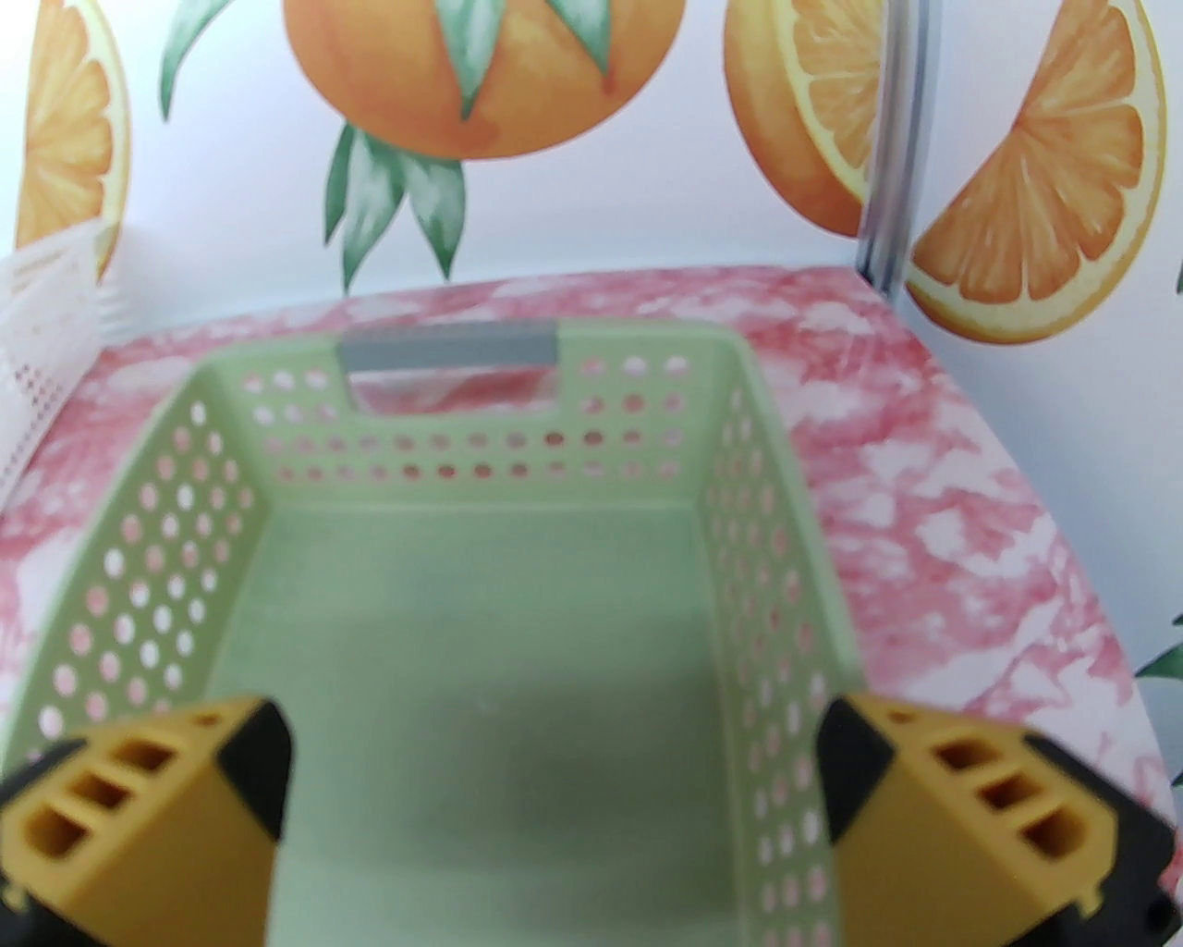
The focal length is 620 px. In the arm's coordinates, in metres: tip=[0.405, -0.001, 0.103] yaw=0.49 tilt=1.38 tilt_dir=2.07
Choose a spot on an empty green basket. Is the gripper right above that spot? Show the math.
Empty green basket: pixel (481, 481)
Spot straight below the gripper: (576, 868)
Offset right in the picture: about -0.036 m
Offset up in the picture: about 0.146 m
Picture right, in the arm's axes = (cos(yaw), sin(yaw)) = (cos(0.49), sin(0.49)) = (0.882, 0.471)
Picture up, in the arm's axes = (-sin(yaw), cos(yaw)) = (-0.471, 0.882)
Move = offset right * picture right + offset up * picture up = -0.036 * (0.882, 0.471) + 0.146 * (-0.471, 0.882) = (-0.101, 0.112) m
Target = tip + move = (0.405, -0.001) + (-0.101, 0.112) = (0.304, 0.111) m
Length of the move = sqrt((-0.101)^2 + 0.112^2) = 0.151 m
Lined up (within 0.02 m)? 0.151 >= 0.02, so no
